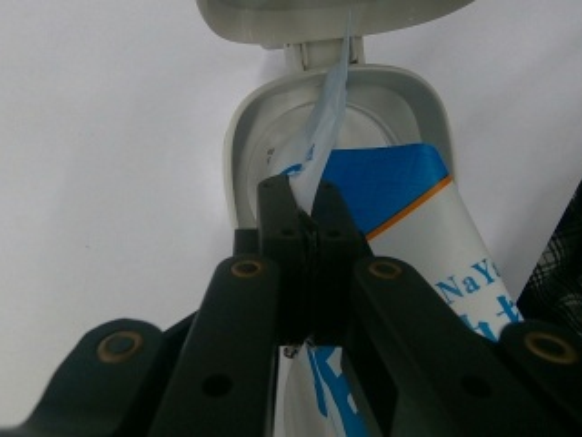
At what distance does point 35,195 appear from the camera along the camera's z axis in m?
0.21

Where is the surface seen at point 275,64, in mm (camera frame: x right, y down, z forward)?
(-9, -85, 218)

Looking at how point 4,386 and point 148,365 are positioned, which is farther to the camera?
point 4,386

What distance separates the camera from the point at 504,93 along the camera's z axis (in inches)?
9.57

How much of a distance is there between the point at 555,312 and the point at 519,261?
0.11 m

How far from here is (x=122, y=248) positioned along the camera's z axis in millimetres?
217

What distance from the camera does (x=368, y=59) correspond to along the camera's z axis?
0.23 m

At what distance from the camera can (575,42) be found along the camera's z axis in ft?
0.81

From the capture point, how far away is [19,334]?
8.36 inches

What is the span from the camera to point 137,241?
217 mm

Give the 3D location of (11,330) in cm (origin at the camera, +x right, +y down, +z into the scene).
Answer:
(-15.7, 6.3, 21.2)

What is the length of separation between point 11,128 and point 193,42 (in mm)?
107

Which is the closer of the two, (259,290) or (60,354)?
(259,290)

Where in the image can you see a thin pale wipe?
(330, 117)

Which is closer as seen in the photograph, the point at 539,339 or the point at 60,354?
the point at 539,339

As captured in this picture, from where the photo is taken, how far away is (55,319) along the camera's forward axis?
215 mm

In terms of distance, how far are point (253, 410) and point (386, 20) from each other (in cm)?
10.4

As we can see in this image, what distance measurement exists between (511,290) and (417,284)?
222mm
